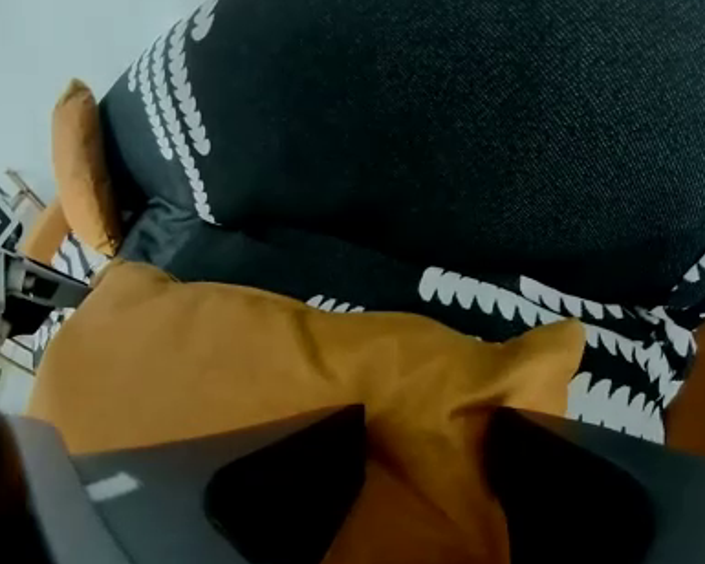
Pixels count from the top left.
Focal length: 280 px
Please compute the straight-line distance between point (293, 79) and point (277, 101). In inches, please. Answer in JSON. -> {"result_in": 1.1}
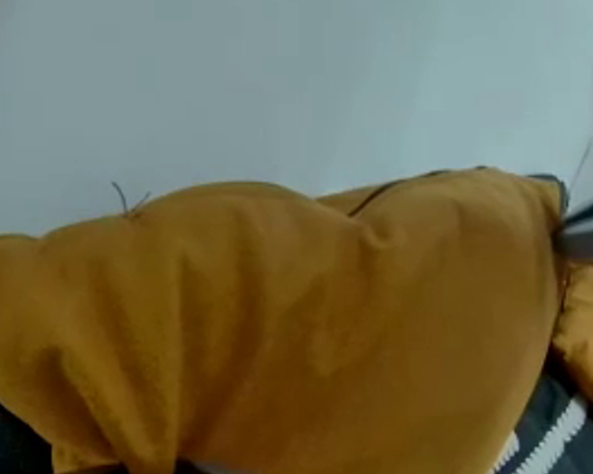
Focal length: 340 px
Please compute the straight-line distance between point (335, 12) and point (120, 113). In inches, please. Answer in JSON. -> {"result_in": 8.0}
